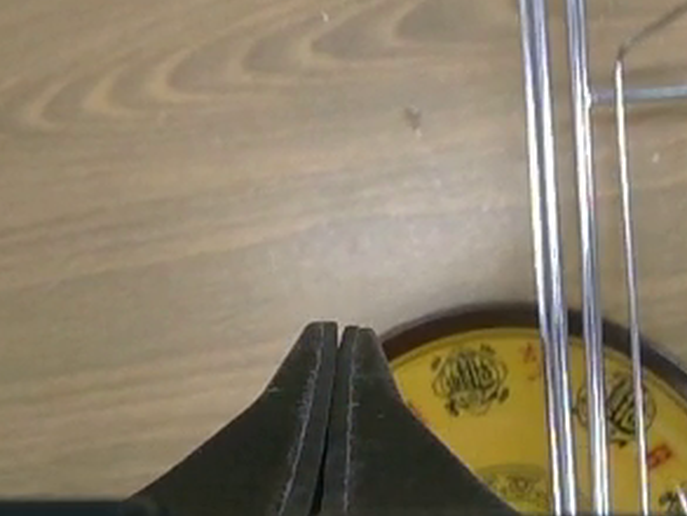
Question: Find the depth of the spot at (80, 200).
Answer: 309mm

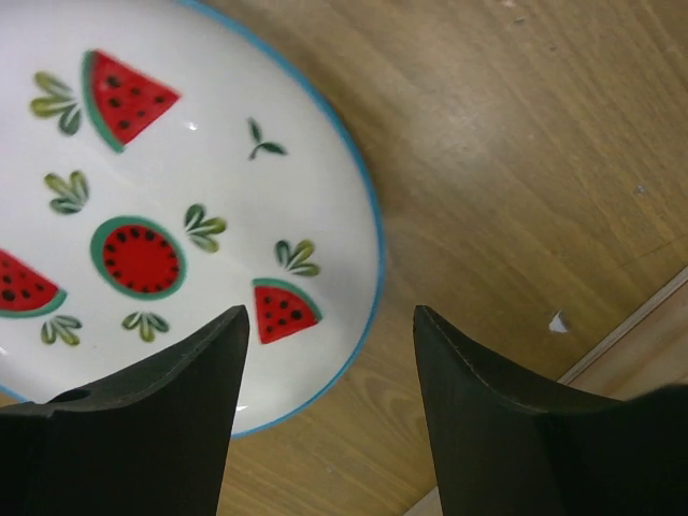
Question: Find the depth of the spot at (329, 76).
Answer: 163mm

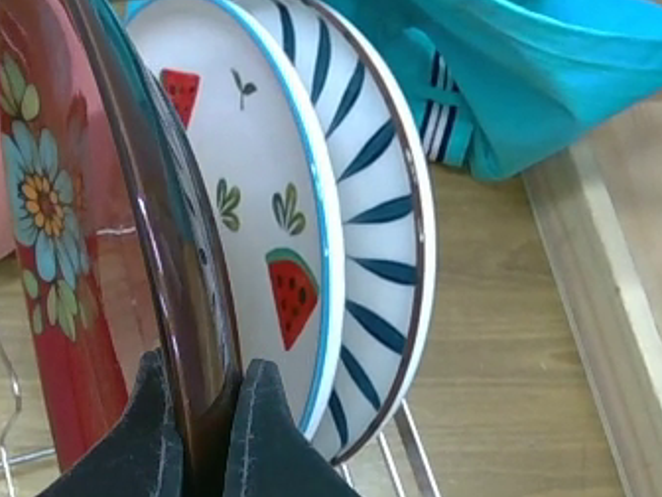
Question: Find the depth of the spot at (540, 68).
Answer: 362mm

